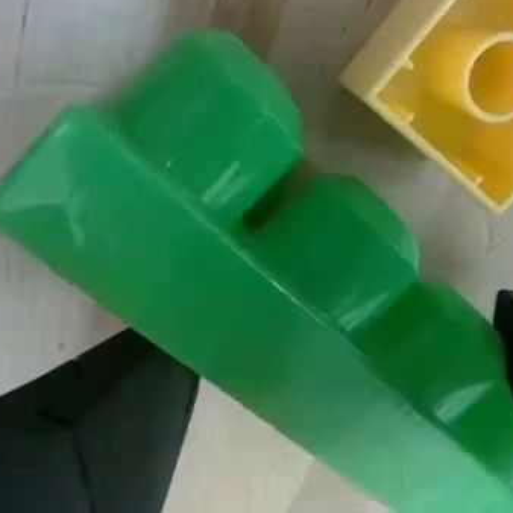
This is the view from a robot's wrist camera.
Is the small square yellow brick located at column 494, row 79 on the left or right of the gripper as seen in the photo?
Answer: Right, as far as I can tell.
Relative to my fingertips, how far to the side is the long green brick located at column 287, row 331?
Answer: For the long green brick located at column 287, row 331: 14 mm to the left.
